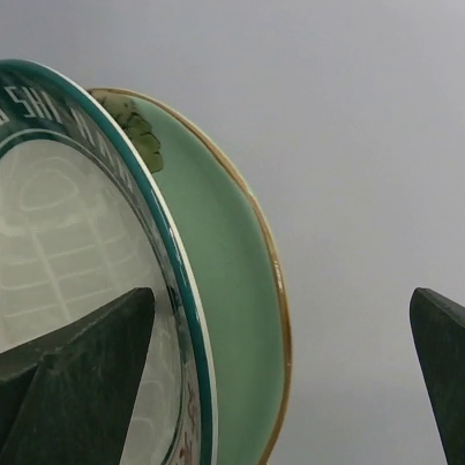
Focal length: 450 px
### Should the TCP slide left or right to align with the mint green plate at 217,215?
left

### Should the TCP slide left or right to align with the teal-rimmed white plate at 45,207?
left

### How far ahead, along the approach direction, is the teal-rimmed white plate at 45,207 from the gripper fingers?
approx. 5.1 cm

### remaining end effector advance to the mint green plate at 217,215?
approx. 2.2 cm

